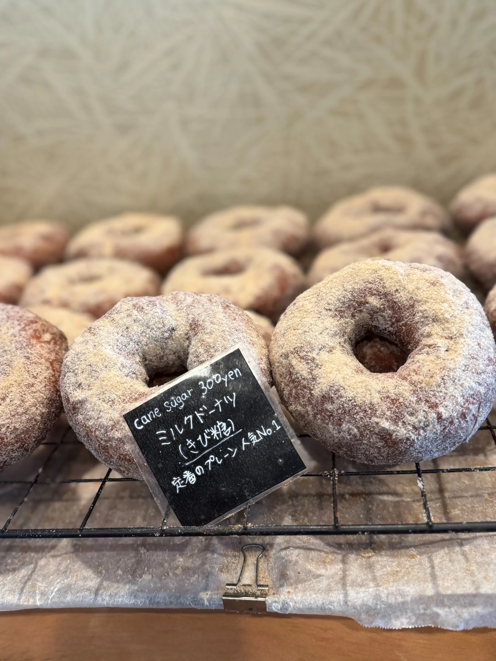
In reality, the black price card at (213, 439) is six centimetres wide.
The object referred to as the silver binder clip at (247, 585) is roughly three centimetres long.
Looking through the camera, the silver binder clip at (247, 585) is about twenty-nine centimetres away.
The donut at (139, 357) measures nine centimetres across.
